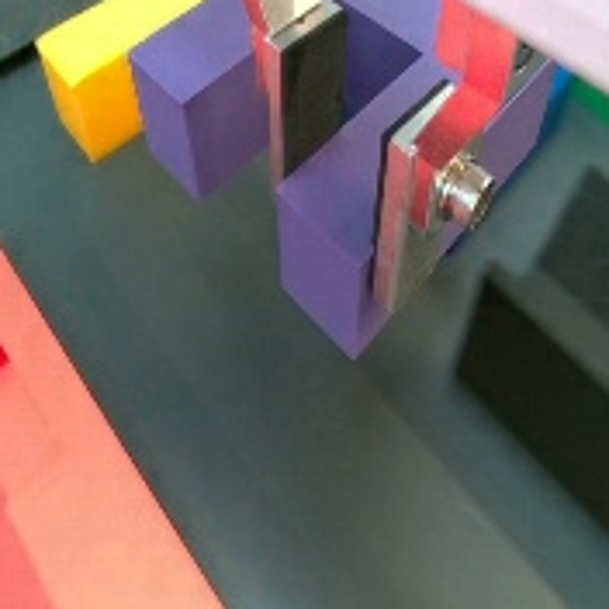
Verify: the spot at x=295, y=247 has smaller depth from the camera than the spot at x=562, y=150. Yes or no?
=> Yes.
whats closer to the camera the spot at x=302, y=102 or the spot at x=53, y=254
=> It's the spot at x=302, y=102.
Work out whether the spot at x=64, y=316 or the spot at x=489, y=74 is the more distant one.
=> The spot at x=64, y=316 is further away.
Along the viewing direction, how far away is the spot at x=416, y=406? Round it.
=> Maybe 22 centimetres.
